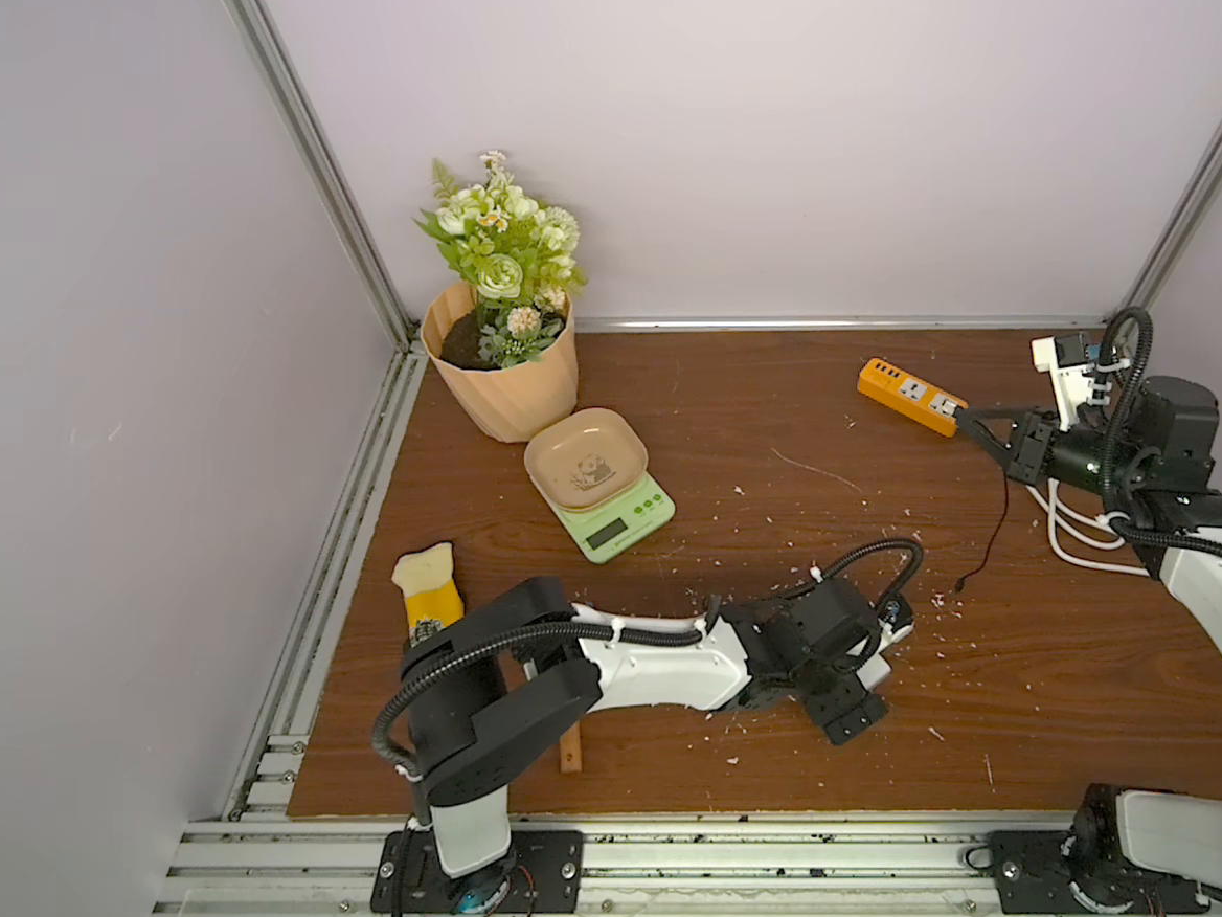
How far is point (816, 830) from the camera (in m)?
0.79
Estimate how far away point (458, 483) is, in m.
1.05
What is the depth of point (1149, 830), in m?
0.61
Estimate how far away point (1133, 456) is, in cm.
63.8
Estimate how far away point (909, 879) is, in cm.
75.8
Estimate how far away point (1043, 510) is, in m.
1.01
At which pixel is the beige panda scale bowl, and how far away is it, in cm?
(586, 456), 102.9 cm
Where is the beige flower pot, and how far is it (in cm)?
(538, 399), 99.2 cm
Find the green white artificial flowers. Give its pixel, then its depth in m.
(518, 255), 0.940 m
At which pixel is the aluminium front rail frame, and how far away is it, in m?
(639, 871), 0.766 m
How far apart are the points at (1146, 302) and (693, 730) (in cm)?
93.4
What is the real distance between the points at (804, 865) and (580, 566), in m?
0.42
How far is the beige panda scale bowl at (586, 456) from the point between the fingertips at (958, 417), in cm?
49.5
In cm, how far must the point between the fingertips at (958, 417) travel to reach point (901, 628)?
22.5
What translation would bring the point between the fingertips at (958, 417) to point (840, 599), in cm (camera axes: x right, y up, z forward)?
-14.2, -15.9, -11.5
